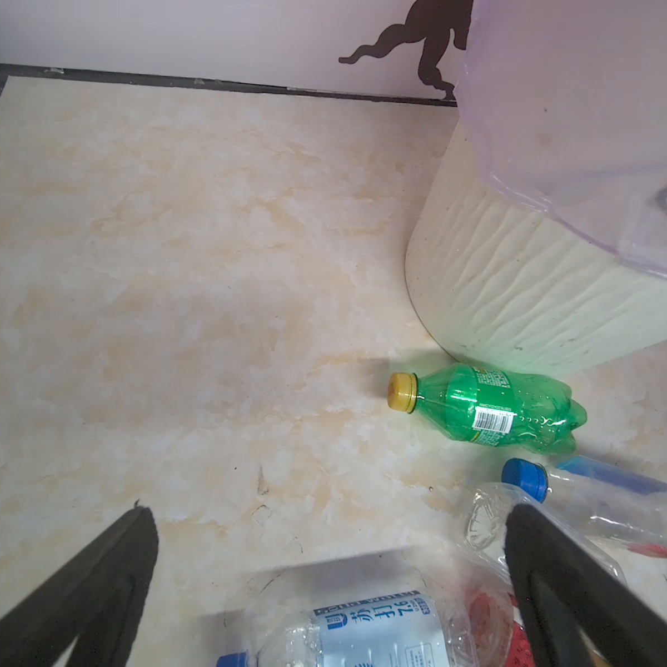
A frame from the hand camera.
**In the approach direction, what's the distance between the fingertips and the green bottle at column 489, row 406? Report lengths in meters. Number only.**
0.169

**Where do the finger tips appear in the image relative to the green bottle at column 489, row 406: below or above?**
below

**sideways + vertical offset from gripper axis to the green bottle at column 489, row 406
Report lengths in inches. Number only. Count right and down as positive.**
(+5.1, +4.0)

